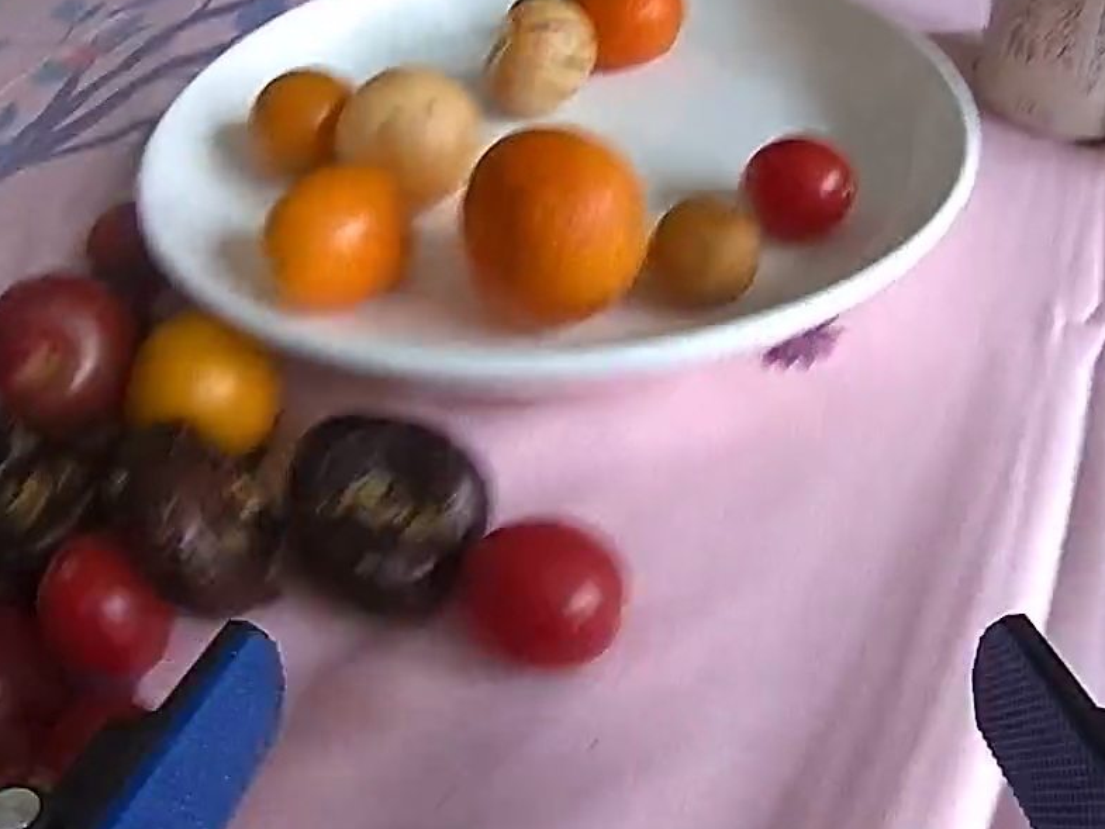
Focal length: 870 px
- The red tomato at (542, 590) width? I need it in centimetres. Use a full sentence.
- The width of the red tomato at (542, 590) is 3.0 cm.
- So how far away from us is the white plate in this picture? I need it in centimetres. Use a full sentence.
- Judging by eye, the white plate is 30.5 cm from the camera.
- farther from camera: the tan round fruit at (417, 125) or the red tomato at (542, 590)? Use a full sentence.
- Seen from the camera, of the tan round fruit at (417, 125) and the red tomato at (542, 590) the further one is the tan round fruit.
